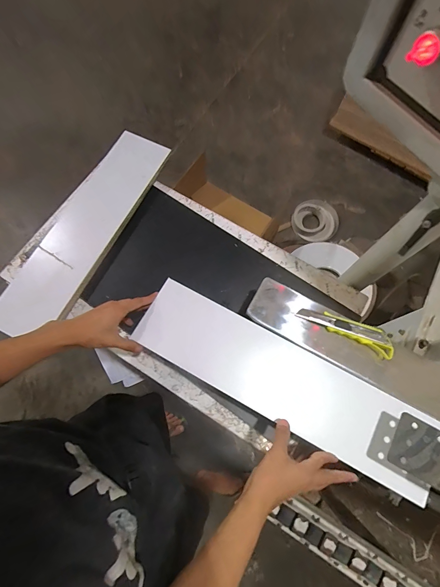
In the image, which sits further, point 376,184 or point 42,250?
point 376,184

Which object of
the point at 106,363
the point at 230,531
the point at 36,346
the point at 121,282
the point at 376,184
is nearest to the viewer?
the point at 230,531

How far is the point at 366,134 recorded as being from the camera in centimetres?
163.2

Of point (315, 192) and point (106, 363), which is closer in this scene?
point (106, 363)

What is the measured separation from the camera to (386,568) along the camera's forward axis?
479 mm

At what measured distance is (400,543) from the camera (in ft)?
3.983

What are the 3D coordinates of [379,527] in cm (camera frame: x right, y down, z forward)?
(65.0, 95.2, 124.3)

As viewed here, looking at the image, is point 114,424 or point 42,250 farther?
point 42,250

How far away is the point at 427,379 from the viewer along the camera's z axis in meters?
0.530

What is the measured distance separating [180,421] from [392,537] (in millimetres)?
966

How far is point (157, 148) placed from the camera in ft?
2.536

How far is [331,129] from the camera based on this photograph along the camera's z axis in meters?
1.739

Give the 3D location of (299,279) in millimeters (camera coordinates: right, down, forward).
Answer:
(187, -32, 716)

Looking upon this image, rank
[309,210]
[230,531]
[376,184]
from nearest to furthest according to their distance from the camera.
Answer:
[230,531] < [309,210] < [376,184]

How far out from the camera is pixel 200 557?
15.13 inches

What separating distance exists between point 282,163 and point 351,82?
1592 mm

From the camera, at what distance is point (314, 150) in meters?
1.832

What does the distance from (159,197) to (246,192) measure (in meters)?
1.152

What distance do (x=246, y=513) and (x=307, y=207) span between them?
1.507 meters

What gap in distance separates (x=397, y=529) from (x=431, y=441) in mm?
1117

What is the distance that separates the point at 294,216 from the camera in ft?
5.439

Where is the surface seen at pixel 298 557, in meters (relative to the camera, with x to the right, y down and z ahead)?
(0.311, 1.044, 1.209)

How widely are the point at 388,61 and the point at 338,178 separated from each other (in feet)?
5.374
